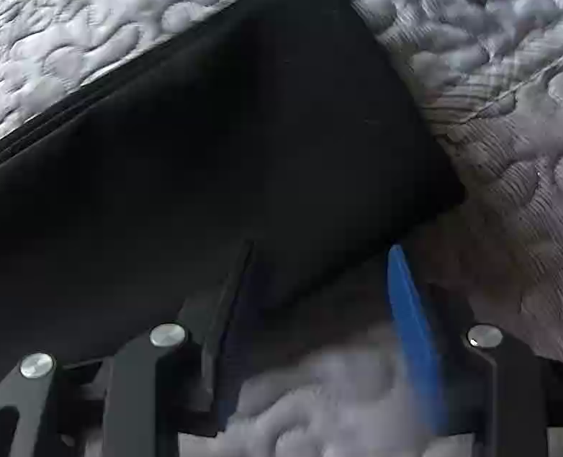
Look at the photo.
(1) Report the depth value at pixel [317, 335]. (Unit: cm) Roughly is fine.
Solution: approx. 15 centimeters
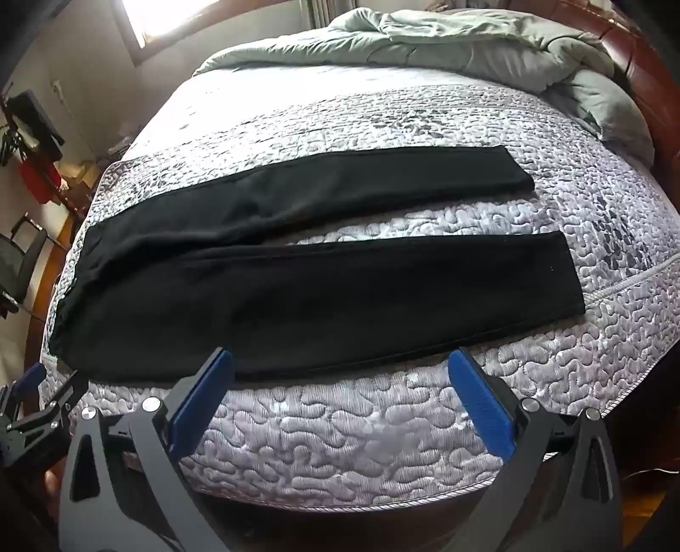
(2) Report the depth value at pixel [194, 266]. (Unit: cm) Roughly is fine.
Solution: approx. 30 centimeters
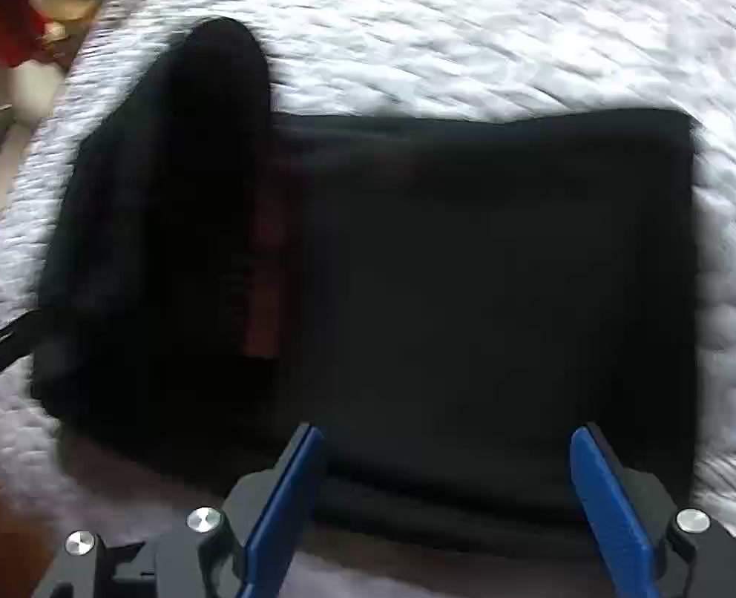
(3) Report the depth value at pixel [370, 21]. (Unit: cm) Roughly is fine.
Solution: approx. 28 centimeters
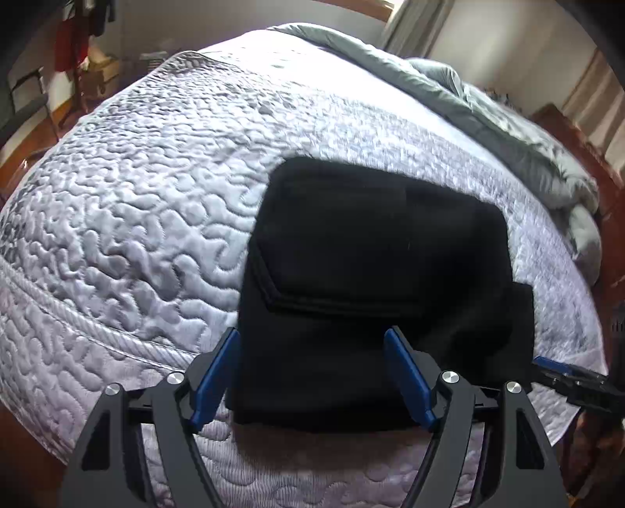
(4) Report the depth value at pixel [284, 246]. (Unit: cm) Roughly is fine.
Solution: approx. 14 centimeters
